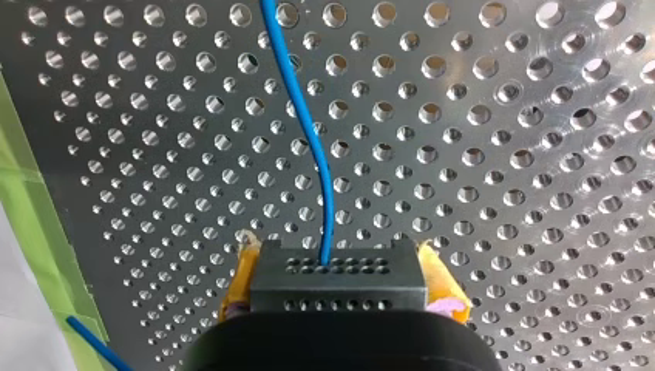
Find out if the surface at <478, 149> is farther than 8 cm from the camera yes
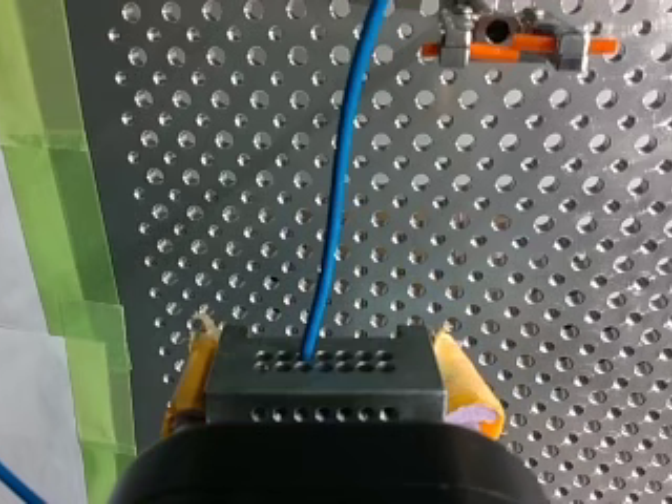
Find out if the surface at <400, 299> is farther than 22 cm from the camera yes
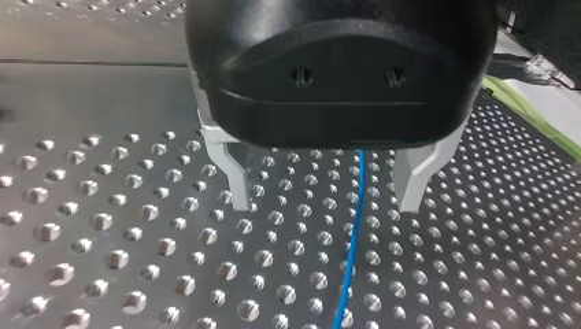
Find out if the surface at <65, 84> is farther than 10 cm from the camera yes
